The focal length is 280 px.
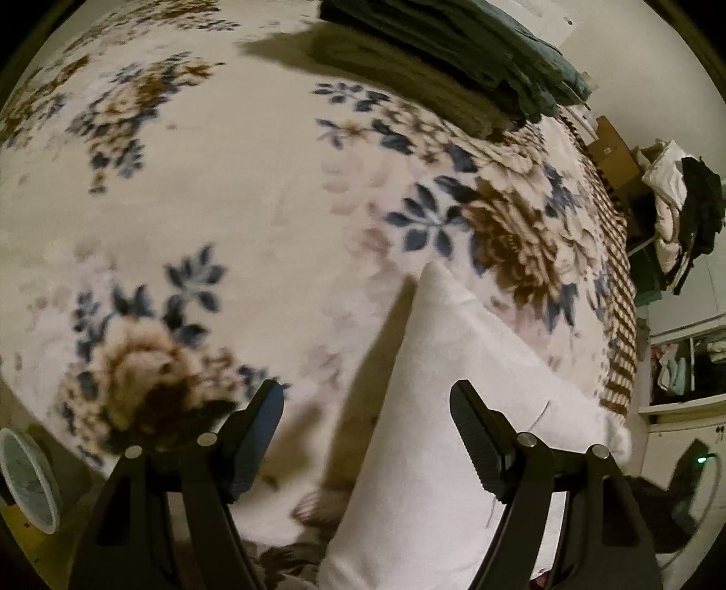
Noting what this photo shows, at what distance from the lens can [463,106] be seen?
0.832 ft

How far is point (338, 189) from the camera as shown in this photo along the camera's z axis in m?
0.214

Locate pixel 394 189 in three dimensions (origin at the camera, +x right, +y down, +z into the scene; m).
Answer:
(0.023, -0.108, 0.229)

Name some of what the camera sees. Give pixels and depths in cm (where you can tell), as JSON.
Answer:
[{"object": "floral blanket", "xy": [218, 182], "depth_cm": 18.3}, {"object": "white fan", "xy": [26, 480]}, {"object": "white pants", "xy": [444, 363]}]

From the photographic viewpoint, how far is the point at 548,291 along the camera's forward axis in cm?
26.6

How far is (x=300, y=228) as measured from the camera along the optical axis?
0.202 meters

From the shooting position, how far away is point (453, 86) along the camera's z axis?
9.20 inches

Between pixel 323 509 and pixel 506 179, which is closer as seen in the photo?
pixel 323 509

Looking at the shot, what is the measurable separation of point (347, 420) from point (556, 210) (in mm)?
374

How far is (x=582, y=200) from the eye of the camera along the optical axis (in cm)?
36.5

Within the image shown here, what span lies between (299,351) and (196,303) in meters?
0.087

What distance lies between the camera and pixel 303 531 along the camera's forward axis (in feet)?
0.576

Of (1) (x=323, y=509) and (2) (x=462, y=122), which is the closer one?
(1) (x=323, y=509)

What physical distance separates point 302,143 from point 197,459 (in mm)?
240

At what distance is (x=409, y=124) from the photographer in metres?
0.251

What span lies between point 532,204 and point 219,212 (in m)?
0.343

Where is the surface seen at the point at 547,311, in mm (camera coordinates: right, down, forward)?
(195, -2, 261)

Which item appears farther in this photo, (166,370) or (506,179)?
(506,179)
